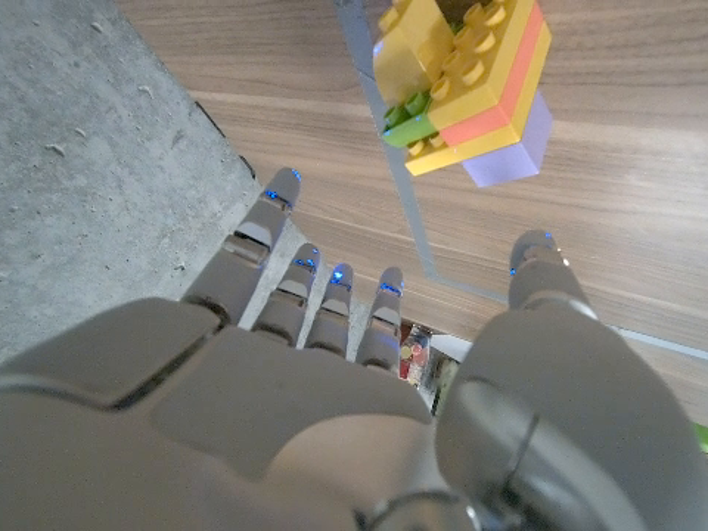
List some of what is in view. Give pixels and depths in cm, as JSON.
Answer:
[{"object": "legos", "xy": [465, 90], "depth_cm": 12.6}]

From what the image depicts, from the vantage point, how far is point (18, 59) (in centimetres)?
25.5

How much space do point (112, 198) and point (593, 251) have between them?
42.7 cm

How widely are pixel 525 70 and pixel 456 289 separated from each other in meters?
0.342

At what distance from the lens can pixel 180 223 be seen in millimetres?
382

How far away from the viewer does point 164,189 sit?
35.8 centimetres

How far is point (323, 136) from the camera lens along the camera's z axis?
30.0cm

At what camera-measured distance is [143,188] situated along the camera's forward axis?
34.1cm

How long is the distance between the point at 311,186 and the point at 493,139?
282mm

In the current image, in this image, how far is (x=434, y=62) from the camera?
0.146 metres

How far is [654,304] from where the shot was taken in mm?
275

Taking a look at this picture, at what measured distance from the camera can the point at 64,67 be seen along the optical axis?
0.274 m

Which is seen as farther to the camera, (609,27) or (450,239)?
(450,239)

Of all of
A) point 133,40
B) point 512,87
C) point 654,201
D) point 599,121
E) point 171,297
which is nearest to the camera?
point 512,87

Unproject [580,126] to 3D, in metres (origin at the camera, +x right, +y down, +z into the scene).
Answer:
(0.132, -0.075, 0.179)

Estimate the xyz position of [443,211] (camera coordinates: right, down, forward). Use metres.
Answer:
(0.088, -0.048, 0.310)

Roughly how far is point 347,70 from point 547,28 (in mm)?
125

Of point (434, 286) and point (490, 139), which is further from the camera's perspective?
point (434, 286)
